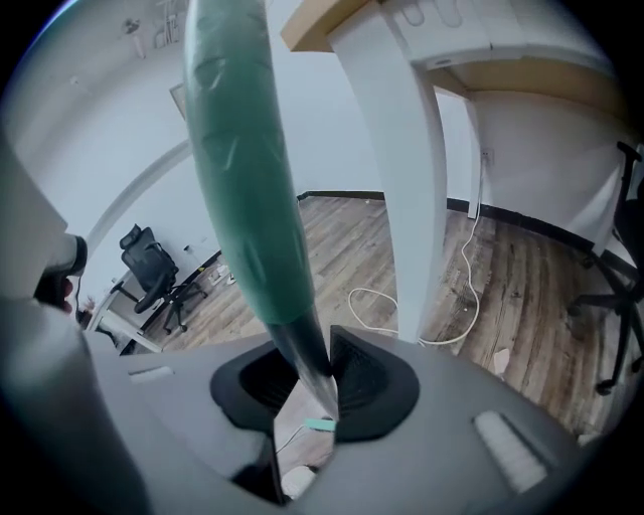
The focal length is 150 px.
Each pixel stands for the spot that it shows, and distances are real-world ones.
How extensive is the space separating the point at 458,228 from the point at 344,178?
1.056 m

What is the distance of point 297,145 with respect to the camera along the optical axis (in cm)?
146.6

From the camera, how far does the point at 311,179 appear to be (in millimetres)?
1731

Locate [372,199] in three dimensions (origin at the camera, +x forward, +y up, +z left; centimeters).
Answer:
(127.4, 47.9, -44.5)

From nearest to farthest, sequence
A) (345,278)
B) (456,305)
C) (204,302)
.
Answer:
(456,305) → (345,278) → (204,302)

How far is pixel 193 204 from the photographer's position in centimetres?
147.7

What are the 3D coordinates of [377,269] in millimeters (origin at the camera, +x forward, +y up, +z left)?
(740, -79, -278)

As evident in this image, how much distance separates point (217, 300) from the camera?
3.688 ft

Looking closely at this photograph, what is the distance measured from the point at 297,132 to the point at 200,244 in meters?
1.799

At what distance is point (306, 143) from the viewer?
1.365m

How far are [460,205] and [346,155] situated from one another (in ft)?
3.138

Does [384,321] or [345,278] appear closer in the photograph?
[384,321]

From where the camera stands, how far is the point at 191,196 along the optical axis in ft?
4.692

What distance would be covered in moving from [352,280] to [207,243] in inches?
76.99

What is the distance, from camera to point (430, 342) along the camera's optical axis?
1.369 ft

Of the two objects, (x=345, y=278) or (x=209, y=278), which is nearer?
(x=345, y=278)

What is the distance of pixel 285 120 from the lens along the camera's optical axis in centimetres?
129.7
